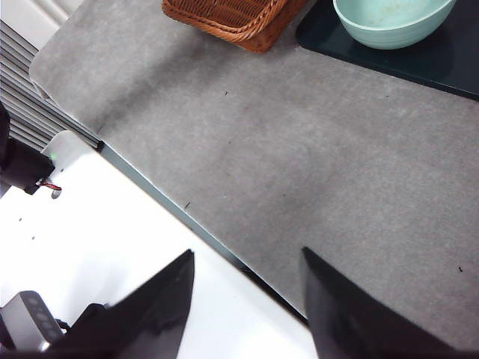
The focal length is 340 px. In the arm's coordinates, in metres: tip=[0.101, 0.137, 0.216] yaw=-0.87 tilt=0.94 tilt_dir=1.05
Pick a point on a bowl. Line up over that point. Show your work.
Bowl: at (388, 31)
Spot straight below the gripper: (347, 317)
Offset right in the image ≈ 0.079 m
Offset up in the image ≈ 0.238 m
Image right, in the arm's axes = (cos(yaw), sin(yaw)) = (cos(-0.87), sin(-0.87)) = (0.645, -0.764)
Image up, in the arm's axes = (-sin(yaw), cos(yaw)) = (0.764, 0.645)
Move = offset right × image right + offset up × image up = 0.079 × (0.645, -0.764) + 0.238 × (0.764, 0.645) = (0.233, 0.093) m
Goal = tip + move = (0.101, 0.137) + (0.233, 0.093) = (0.334, 0.230) m
Distance to move = √(0.233² + 0.093²) = 0.251 m
Already lined up (within 0.02 m)? 0.251 ≥ 0.02, so no
